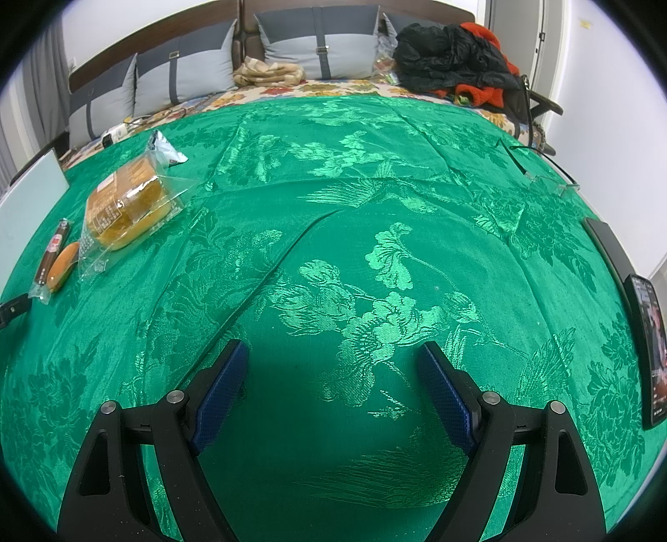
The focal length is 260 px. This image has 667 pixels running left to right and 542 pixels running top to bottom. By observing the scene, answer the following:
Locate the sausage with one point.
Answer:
[62,264]

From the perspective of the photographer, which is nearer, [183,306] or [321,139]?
[183,306]

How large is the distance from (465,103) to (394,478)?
3.480 feet

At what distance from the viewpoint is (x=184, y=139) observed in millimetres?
305

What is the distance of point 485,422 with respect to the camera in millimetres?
61

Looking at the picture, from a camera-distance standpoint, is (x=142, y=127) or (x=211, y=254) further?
(x=142, y=127)

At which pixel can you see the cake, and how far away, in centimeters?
(125,204), 13.9 centimeters

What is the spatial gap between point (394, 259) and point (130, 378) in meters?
0.173

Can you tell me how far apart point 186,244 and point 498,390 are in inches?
8.44

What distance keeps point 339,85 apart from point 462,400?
107.8 cm

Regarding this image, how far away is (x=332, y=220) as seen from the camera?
17.5 cm

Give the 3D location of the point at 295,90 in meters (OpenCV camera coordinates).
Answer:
(-0.130, -0.680, 0.756)

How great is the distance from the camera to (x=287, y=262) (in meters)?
0.153

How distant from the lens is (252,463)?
0.281 ft

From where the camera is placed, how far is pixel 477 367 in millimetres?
111

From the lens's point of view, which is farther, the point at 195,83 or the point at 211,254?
the point at 195,83

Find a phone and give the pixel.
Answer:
[648,350]

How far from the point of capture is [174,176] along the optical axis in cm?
23.4

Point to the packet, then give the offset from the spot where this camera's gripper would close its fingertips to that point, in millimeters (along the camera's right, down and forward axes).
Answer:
(165, 149), offset (-201, -190, 106)

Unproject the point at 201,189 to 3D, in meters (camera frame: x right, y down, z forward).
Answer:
(-0.120, -0.081, 0.208)

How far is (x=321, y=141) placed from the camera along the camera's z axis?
26.3cm
